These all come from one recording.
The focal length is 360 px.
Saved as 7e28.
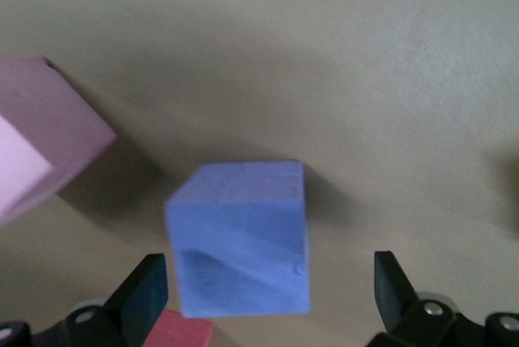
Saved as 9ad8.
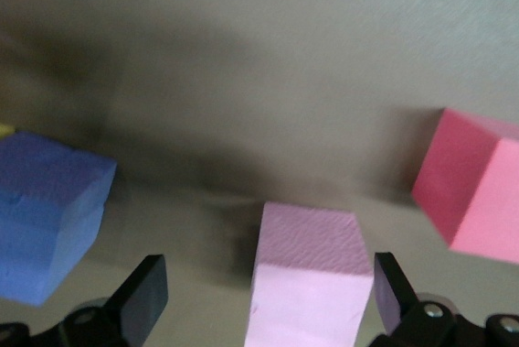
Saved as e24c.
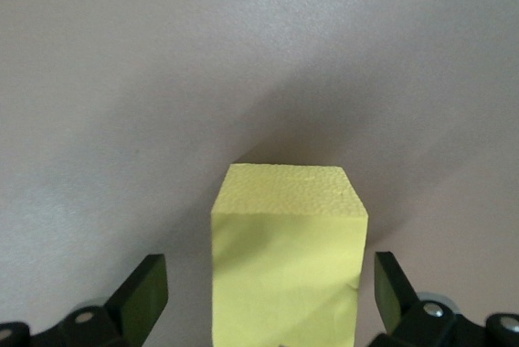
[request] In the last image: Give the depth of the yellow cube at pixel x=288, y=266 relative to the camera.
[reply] 13.0 cm.
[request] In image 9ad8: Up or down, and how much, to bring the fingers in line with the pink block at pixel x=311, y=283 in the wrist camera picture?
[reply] Down: 1.6 cm.
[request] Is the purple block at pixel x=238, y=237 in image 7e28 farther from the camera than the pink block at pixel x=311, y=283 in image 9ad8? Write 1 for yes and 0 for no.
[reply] 0
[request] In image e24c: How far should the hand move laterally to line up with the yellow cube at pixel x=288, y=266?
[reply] Right: 0.8 cm.
